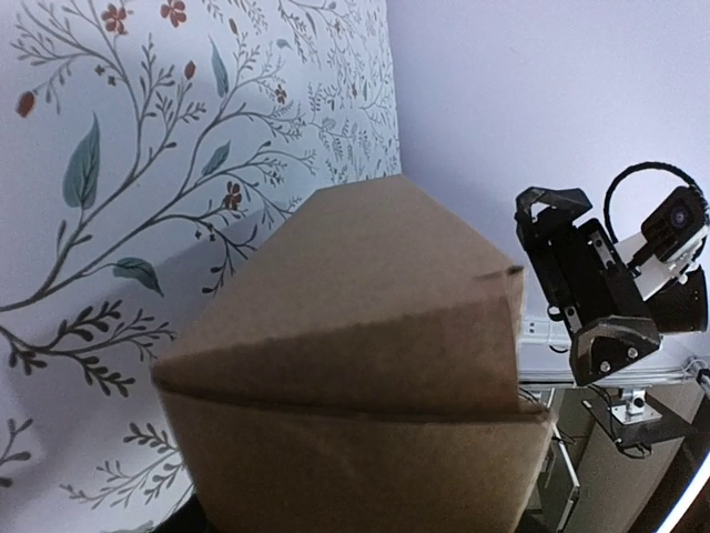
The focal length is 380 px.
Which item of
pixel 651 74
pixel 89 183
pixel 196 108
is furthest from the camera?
pixel 651 74

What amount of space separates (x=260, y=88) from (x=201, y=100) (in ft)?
0.188

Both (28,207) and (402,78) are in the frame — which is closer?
(28,207)

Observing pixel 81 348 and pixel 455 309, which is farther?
pixel 81 348

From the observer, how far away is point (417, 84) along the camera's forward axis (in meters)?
0.646

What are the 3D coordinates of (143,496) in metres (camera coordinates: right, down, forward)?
(-0.083, 0.094, 0.115)

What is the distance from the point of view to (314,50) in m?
0.278

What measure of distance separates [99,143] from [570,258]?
308 millimetres

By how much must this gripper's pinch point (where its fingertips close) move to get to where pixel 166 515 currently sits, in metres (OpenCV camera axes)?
(-0.080, 0.057, 0.032)

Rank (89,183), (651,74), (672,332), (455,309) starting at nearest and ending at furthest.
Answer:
(455,309) < (89,183) < (672,332) < (651,74)

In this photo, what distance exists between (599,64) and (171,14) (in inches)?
28.55

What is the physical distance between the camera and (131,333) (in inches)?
4.76

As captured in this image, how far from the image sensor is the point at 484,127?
63.8cm

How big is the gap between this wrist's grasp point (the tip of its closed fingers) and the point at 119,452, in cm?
8.8

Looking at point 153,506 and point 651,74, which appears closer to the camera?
point 153,506

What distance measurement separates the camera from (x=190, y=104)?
0.486 feet

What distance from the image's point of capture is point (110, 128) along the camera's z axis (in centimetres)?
10.8

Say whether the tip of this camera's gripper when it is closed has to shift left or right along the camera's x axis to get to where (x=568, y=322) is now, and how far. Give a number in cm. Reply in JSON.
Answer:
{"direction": "right", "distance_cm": 16.4}

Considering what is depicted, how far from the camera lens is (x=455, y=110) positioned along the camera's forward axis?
2.106 ft

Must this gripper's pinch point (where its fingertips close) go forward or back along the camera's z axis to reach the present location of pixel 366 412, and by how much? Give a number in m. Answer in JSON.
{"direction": "back", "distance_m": 0.047}

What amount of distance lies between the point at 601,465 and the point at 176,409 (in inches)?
185.13

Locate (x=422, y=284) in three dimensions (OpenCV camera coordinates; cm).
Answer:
(0.9, 0.3, 4.9)

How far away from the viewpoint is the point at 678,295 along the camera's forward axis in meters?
0.237

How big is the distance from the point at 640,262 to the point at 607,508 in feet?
14.166

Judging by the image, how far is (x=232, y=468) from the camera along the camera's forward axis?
0.047 meters

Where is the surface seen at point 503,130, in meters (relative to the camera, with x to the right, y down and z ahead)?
(0.279, -0.239, 0.630)

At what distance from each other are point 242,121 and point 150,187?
78 mm
